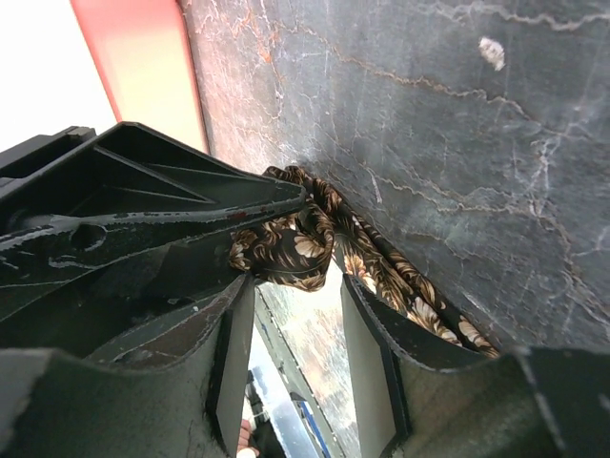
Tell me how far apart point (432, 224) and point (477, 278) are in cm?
2.1

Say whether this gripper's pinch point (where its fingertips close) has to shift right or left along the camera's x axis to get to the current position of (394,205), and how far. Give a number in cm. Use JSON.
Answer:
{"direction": "right", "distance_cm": 3.5}

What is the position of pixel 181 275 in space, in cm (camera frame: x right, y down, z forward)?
(-4.9, 1.8, 15.2)

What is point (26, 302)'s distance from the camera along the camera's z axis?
0.100 meters

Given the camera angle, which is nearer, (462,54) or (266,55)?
(462,54)

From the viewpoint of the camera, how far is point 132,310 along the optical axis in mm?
137

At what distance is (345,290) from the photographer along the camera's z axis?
0.454 ft

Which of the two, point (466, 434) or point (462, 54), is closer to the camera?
point (466, 434)

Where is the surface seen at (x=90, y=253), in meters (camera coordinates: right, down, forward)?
(-0.063, 0.007, 0.109)

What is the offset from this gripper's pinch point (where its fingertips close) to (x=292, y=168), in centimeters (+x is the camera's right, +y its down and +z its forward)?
(-0.4, -5.4, 5.6)

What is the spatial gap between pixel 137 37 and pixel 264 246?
264 millimetres

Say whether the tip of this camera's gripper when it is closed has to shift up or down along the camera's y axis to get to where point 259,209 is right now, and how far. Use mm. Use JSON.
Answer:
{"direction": "up", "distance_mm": 28}

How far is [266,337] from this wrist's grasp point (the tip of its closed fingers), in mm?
363

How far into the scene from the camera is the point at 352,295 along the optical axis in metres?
0.121

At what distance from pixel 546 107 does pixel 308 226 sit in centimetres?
9.9

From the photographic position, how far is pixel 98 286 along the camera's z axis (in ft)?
0.482

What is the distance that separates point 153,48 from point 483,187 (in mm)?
324

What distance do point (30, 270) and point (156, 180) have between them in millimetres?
52

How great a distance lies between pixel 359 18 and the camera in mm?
117

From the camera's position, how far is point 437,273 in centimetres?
12.5

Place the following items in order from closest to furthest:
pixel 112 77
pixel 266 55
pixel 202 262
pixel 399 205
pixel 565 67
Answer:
pixel 565 67 → pixel 399 205 → pixel 202 262 → pixel 266 55 → pixel 112 77

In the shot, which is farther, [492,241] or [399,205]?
[399,205]

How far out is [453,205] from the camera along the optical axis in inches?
4.25

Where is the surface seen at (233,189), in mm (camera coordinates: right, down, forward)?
(-27, -16, 145)

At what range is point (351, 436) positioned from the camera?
297 mm

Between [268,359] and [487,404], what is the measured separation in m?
0.518

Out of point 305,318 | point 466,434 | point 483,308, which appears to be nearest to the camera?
point 466,434
